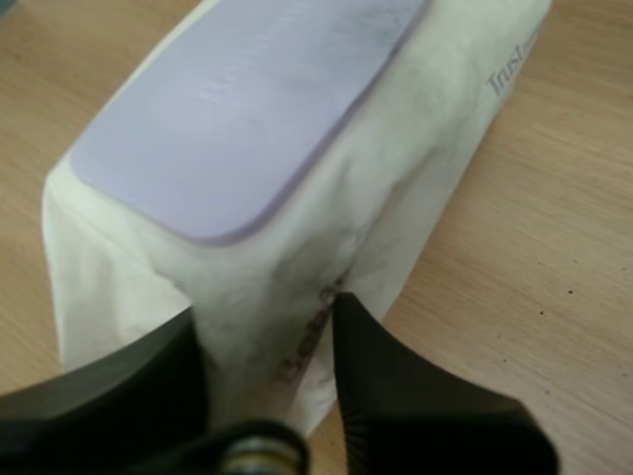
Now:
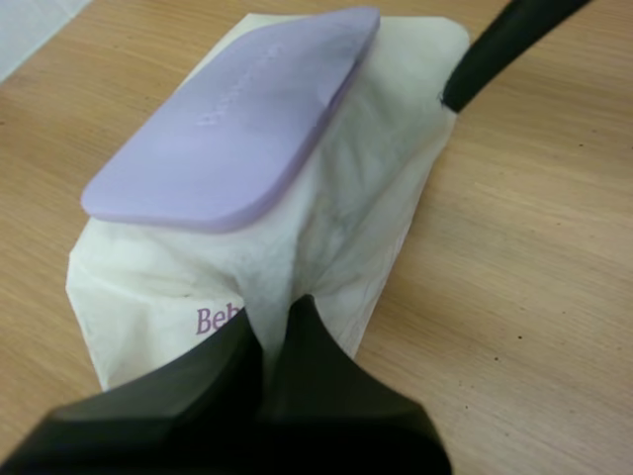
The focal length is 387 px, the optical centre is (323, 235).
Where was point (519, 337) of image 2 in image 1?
[570, 292]
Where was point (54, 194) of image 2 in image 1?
[77, 115]
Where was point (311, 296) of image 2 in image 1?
moved
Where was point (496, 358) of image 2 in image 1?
[541, 312]
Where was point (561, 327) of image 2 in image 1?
[620, 284]
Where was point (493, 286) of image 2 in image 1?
[544, 236]
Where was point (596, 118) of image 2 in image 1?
out of view
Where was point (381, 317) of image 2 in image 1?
[417, 260]
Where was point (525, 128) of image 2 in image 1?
[598, 64]
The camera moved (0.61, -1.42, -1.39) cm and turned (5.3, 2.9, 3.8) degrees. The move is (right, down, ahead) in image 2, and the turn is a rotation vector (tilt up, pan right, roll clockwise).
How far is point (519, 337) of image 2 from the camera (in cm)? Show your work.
Same point in image 1: (570, 292)
Lens distortion: small
Without the rotation = (570, 292) rotated by (-5.3, -2.9, -3.8) degrees = (551, 311)
Shift in x = 551 - 519 = 32 px
Pixels from centre = 551 - 323 = 228 px
Depth = (focal length · move right - pixels from centre · move ahead) / shift = (387 · 0.61 - 228 · (-1.39)) / 32 = (236.07 - (-316.92)) / 32 = 552.99 / 32 = 17.3 cm
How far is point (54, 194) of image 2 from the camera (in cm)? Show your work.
Same point in image 1: (77, 115)
Lens distortion: small
Without the rotation = (77, 115) rotated by (-5.3, -2.9, -3.8) degrees = (48, 167)
Shift in y = 167 - 194 = -27 px
Pixels from centre = 167 - 235 = -68 px
Depth = (focal length · move down - pixels from centre · move ahead) / shift = (387 · (-1.42) - (-68) · (-1.39)) / (-27) = (-549.54 - 94.52) / (-27) = -644.06 / (-27) = 23.9 cm
